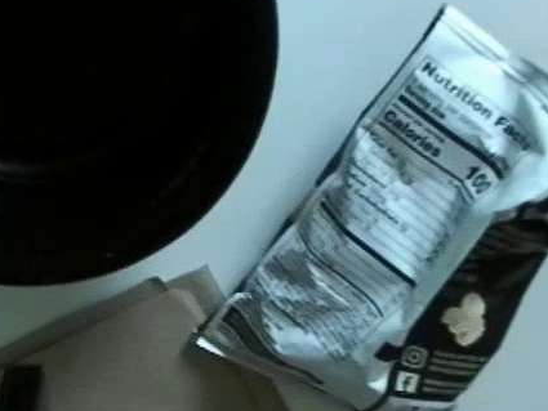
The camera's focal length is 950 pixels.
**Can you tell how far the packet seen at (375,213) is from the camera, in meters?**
0.37m

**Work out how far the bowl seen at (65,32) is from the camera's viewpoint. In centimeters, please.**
36cm

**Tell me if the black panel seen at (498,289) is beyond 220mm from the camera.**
yes

